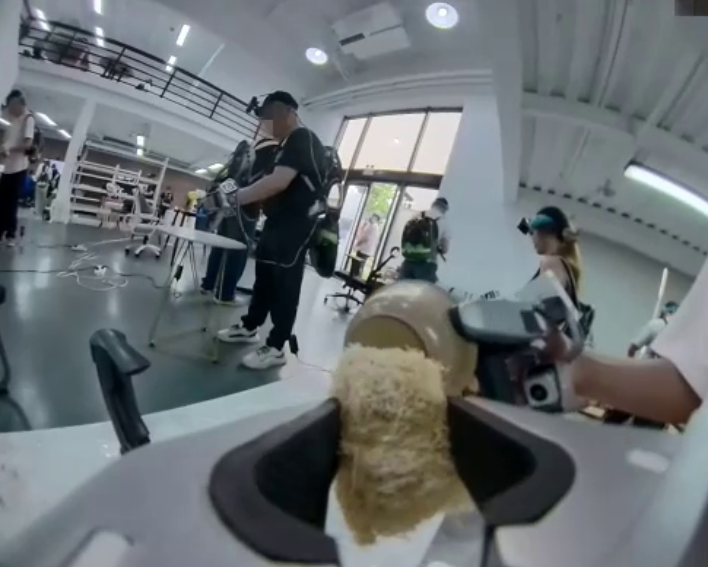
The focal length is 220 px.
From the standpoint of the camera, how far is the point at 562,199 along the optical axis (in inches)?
96.43

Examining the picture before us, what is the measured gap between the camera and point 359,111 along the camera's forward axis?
540.3 centimetres

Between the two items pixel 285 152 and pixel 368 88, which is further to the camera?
pixel 368 88

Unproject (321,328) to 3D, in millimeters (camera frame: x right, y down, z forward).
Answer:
(-342, 465, 2293)

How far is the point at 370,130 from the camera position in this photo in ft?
17.28

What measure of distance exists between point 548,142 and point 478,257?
2.00m

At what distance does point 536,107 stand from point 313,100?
21.079 feet

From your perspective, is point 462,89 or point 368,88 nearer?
point 462,89

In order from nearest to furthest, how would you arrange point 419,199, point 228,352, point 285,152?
point 285,152 < point 228,352 < point 419,199

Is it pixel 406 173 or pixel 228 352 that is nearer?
pixel 228 352

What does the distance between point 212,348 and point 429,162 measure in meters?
4.81

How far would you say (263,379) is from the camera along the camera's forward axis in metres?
1.24

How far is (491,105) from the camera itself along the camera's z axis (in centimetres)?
307.7

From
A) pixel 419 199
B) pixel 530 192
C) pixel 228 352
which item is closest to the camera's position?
pixel 228 352

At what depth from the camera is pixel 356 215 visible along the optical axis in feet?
17.10

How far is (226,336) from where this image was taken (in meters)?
1.50

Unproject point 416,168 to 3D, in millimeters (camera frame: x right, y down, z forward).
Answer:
(1299, -2508, 4335)

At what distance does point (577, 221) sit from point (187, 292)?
5251 mm

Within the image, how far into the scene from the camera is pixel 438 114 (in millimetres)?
4105

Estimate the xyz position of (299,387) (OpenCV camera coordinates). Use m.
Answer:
(-0.132, 0.244, 0.489)

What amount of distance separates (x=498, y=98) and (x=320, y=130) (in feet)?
19.46

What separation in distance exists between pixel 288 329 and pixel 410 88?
221.09 inches

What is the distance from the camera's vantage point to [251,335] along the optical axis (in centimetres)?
159.4
